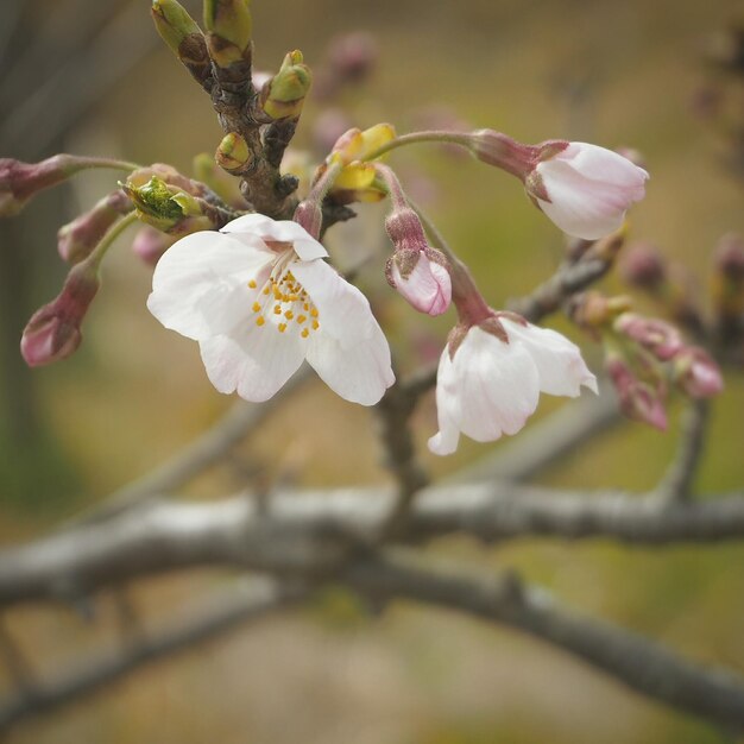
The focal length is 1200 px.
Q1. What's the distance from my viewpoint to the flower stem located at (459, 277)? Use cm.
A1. ~15.1 cm

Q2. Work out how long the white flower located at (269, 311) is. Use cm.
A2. ~3.1 cm

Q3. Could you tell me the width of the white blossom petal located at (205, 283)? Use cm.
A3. ~1.2 cm

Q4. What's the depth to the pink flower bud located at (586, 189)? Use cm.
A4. ~13.7 cm

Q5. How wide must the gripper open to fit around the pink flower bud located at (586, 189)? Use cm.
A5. ~1.1 cm

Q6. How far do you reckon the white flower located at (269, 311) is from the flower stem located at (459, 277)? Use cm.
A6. ~2.5 cm

